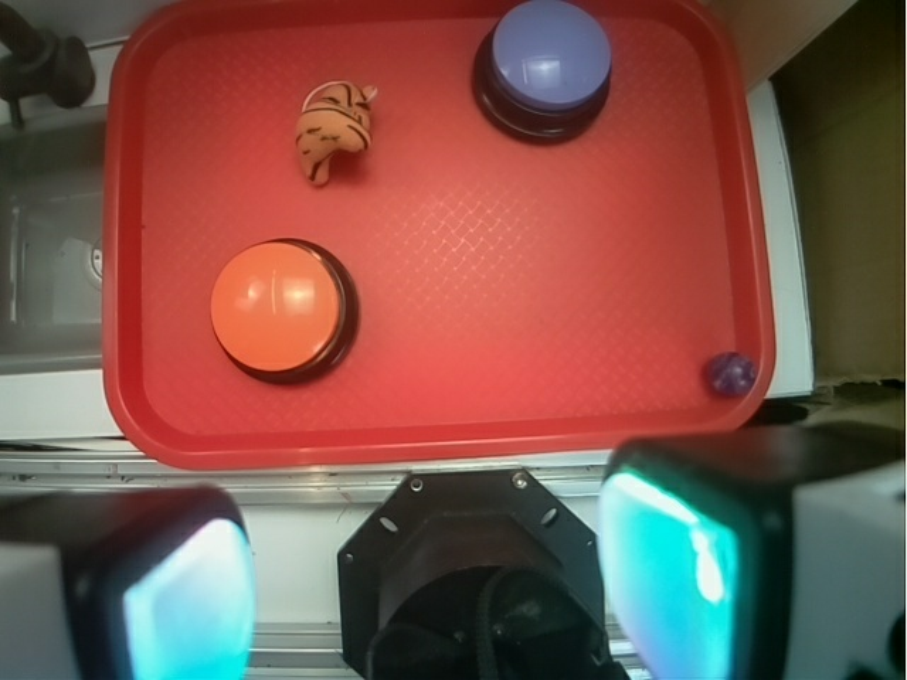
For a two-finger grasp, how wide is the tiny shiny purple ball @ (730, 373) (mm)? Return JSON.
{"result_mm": 30}

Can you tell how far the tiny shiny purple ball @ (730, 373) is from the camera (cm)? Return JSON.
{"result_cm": 27.9}

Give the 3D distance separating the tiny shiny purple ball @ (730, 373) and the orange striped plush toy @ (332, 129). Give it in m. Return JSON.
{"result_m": 0.282}

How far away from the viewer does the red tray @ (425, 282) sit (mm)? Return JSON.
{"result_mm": 300}

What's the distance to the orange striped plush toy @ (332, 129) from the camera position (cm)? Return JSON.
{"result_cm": 27.2}

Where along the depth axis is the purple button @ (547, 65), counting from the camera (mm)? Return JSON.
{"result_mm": 277}

